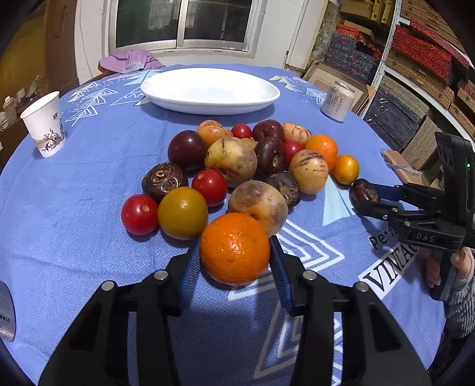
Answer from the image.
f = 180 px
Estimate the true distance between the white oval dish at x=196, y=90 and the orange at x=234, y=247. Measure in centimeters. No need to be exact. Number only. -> 33
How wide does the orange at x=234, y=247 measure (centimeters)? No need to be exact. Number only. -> 4
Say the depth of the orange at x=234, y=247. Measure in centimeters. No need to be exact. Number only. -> 9
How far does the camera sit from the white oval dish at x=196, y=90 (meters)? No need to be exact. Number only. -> 0.32
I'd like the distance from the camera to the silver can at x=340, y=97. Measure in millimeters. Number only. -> 314
